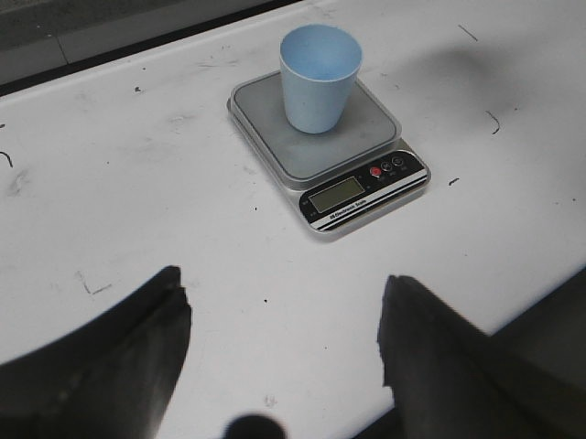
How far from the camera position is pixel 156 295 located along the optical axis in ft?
0.32

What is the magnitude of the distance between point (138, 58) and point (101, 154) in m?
0.15

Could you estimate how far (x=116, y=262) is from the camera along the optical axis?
41.0 centimetres

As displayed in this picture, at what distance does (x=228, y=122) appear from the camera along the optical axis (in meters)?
0.51

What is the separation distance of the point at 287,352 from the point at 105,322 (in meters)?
0.31

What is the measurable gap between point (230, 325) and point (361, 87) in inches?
11.48

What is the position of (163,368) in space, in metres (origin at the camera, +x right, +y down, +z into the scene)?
(-0.028, 0.037, 0.099)

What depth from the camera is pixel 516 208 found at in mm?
468

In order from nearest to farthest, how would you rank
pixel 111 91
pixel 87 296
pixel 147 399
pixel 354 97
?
1. pixel 147 399
2. pixel 87 296
3. pixel 354 97
4. pixel 111 91

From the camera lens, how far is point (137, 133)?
0.50 metres

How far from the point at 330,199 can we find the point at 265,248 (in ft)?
0.26

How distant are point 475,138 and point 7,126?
1.706ft

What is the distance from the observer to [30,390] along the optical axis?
0.210ft

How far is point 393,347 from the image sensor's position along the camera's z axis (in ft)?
0.36

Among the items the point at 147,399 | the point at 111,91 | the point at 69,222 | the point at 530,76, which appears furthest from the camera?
the point at 530,76

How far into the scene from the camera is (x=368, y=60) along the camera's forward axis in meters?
0.58

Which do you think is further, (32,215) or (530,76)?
(530,76)

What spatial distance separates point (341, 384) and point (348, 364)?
0.02 metres

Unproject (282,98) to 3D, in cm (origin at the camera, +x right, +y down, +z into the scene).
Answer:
(-1.2, -10.9, 48.3)

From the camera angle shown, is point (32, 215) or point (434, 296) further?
point (32, 215)

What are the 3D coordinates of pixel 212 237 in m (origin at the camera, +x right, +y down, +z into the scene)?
(-0.077, 0.037, 0.429)

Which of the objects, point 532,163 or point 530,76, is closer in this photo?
point 532,163

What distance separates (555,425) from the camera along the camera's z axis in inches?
2.44
